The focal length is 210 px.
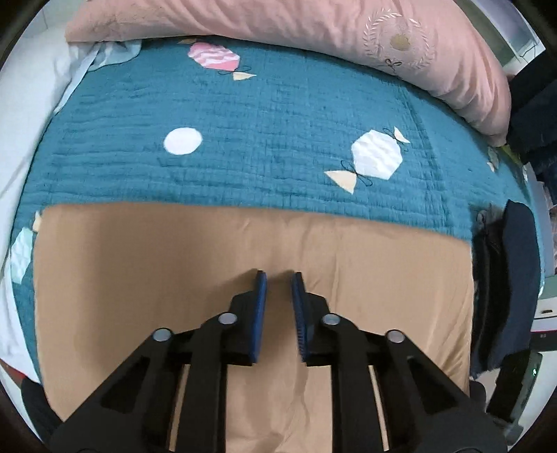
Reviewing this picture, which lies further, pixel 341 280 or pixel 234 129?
pixel 234 129

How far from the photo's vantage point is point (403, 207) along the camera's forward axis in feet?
0.721

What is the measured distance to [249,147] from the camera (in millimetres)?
204

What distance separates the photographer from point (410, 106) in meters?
0.276

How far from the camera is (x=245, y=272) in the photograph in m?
0.136

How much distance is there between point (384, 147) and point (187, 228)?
246 mm

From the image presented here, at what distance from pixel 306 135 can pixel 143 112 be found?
0.654ft

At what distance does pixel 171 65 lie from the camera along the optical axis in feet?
0.711

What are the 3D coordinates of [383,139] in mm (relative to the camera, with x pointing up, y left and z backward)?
(116, -140, -242)

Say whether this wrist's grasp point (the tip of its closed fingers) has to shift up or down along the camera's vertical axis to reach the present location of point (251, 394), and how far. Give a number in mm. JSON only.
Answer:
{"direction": "down", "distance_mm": 85}

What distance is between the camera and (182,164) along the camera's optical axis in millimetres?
187

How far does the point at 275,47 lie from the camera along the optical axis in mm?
257

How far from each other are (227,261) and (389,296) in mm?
130

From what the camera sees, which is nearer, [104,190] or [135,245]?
[135,245]

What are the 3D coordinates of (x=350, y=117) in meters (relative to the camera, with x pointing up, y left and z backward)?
(0.142, -0.094, -0.241)

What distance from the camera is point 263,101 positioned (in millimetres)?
223

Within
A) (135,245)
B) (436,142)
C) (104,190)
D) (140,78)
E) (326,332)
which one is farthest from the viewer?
(436,142)

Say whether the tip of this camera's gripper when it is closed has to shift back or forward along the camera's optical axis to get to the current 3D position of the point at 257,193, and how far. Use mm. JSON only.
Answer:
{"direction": "forward", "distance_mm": 63}

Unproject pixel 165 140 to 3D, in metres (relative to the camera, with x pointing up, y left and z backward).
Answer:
(0.091, 0.118, -0.190)

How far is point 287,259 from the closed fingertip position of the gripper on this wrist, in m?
0.019

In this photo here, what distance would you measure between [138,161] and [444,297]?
342mm

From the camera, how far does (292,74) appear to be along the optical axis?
0.803 ft

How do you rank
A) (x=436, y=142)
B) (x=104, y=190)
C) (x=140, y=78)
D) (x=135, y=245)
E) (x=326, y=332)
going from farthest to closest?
(x=436, y=142) > (x=140, y=78) > (x=104, y=190) > (x=135, y=245) > (x=326, y=332)

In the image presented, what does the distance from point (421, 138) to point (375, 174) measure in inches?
5.62

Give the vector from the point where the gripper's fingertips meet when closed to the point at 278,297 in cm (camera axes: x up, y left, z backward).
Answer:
(-1.2, 0.0, -0.6)

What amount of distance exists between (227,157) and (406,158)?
0.755 feet

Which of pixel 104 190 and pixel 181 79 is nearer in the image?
pixel 104 190
